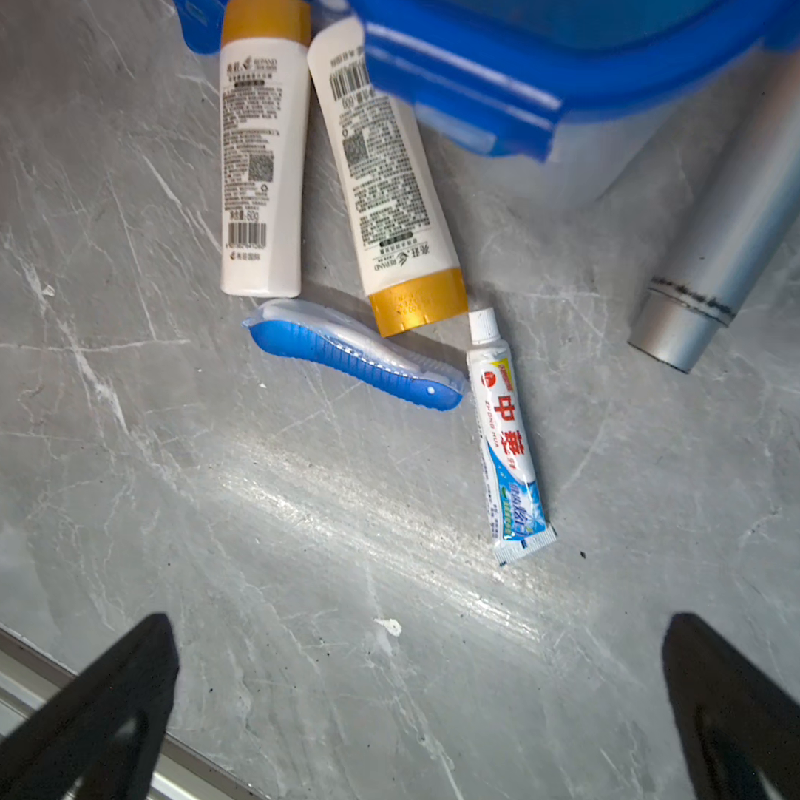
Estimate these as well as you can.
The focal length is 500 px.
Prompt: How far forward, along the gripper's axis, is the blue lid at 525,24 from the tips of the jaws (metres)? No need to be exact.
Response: Approx. 0.02 metres.

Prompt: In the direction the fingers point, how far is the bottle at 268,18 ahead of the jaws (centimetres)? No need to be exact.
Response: Around 19 centimetres to go.

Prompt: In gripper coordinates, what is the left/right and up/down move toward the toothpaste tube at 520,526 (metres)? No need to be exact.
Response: Move the gripper 0.04 metres right and 0.07 metres down.

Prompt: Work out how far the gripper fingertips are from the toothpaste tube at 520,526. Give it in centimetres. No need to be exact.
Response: Approximately 13 centimetres.

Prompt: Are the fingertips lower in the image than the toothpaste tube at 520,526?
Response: Yes.

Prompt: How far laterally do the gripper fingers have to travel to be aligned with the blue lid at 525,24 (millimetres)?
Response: That's 15 millimetres right.

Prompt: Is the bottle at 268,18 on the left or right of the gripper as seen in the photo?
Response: Left for the bottle at 268,18.

